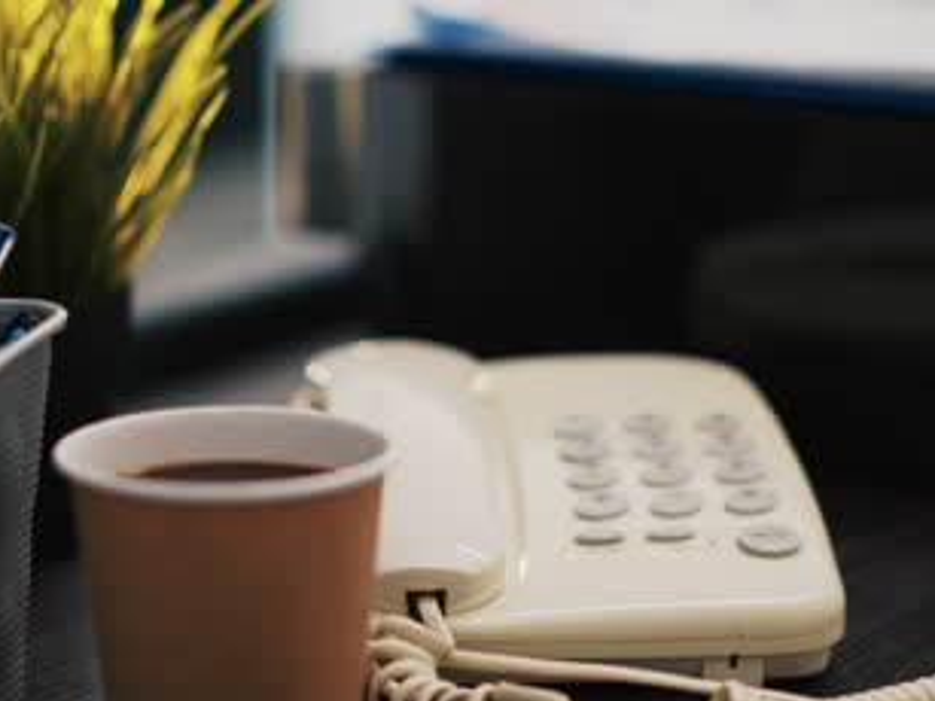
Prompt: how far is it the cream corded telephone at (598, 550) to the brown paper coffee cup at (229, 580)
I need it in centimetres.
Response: 18.4 cm.

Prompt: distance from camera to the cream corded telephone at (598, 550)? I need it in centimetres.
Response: 71.4 cm.

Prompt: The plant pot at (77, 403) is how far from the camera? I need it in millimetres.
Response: 754 mm.

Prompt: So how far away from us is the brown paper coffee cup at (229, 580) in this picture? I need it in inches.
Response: 21.9 in.

